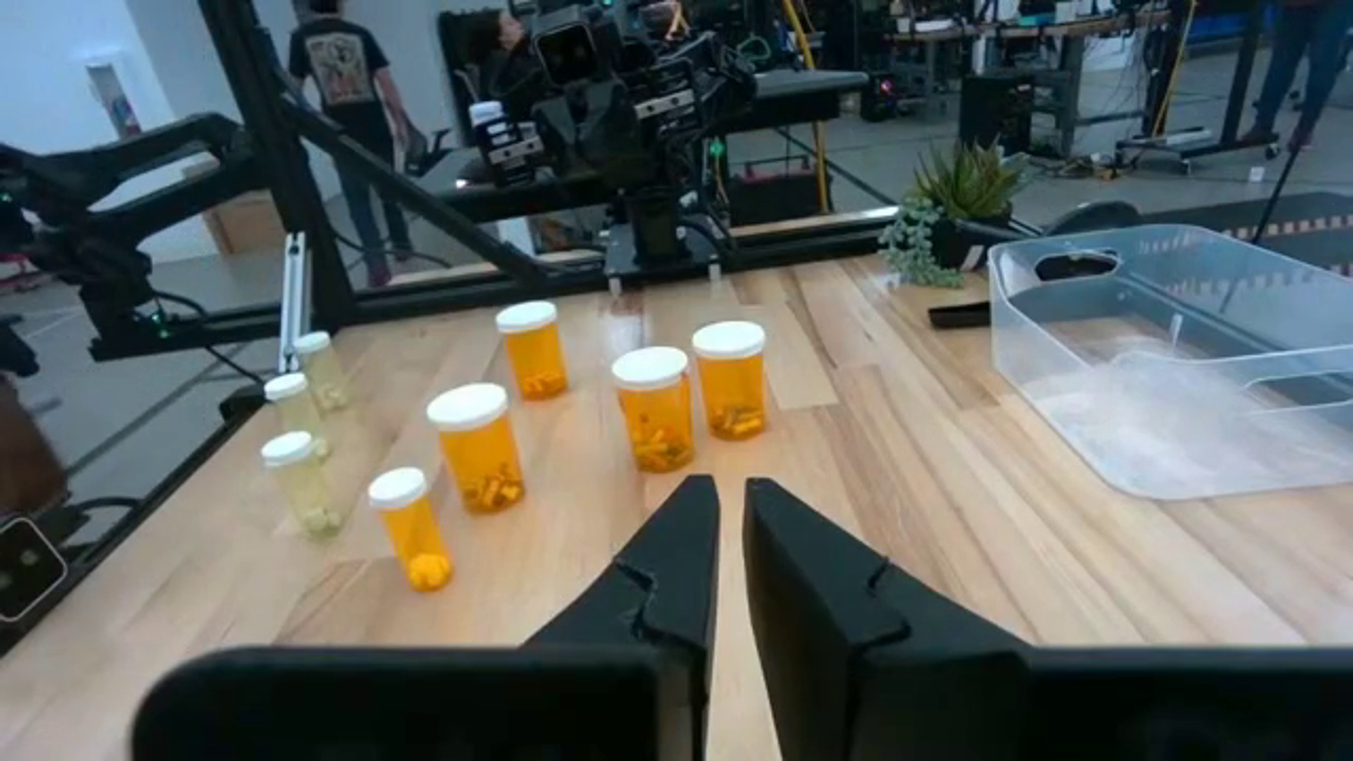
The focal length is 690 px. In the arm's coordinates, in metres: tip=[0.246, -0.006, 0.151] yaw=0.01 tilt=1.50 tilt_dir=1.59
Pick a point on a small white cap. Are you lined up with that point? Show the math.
Small white cap: at (468, 409)
Going straight down, the gripper lands: below the image
Offset right in the image ≈ -0.141 m
Offset up in the image ≈ 0.251 m
Image right, in the arm's axes = (cos(yaw), sin(yaw)) = (cos(0.01), sin(0.01)) = (1.000, 0.010)
Image up, in the arm's axes = (-sin(yaw), cos(yaw)) = (-0.010, 1.000)
Move = offset right · image right + offset up · image up = -0.141 · (1.000, 0.010) + 0.251 · (-0.010, 1.000) = (-0.144, 0.250) m
Goal = tip + move = (0.246, -0.006) + (-0.144, 0.250) = (0.102, 0.244) m
Distance to move = √((-0.144)² + 0.250²) = 0.289 m
Lined up (within 0.02 m)? 0.289 ≥ 0.02, so no
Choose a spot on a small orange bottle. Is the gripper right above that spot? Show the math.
Small orange bottle: at (396, 493)
Going straight down, the gripper lands: below the image
Offset right in the image ≈ -0.158 m
Offset up in the image ≈ 0.182 m
Image right, in the arm's axes = (cos(yaw), sin(yaw)) = (cos(0.01), sin(0.01)) = (1.000, 0.010)
Image up, in the arm's axes = (-sin(yaw), cos(yaw)) = (-0.010, 1.000)
Move = offset right · image right + offset up · image up = -0.158 · (1.000, 0.010) + 0.182 · (-0.010, 1.000) = (-0.160, 0.180) m
Goal = tip + move = (0.246, -0.006) + (-0.160, 0.180) = (0.086, 0.174) m
Distance to move = √((-0.160)² + 0.180²) = 0.241 m
Lined up (within 0.02 m)? 0.241 ≥ 0.02, so no
